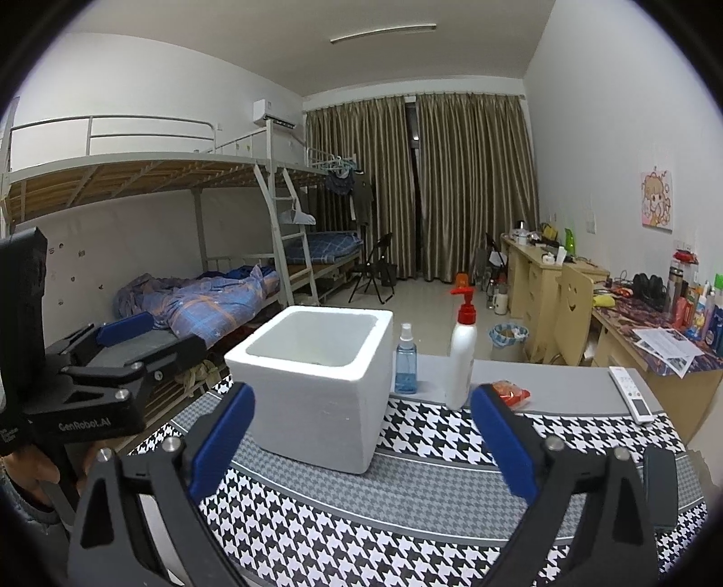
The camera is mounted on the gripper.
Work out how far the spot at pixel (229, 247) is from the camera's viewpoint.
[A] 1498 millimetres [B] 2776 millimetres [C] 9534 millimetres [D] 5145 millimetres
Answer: B
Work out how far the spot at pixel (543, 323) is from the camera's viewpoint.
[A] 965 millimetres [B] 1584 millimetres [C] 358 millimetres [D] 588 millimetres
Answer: B
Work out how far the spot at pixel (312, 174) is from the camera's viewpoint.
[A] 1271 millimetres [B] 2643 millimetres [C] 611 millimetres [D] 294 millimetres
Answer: B
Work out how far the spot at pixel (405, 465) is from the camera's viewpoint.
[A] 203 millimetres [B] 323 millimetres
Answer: B
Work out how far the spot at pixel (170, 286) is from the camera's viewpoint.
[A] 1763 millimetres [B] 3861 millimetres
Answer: A
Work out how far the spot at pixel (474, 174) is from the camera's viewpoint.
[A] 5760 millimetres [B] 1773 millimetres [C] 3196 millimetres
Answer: C
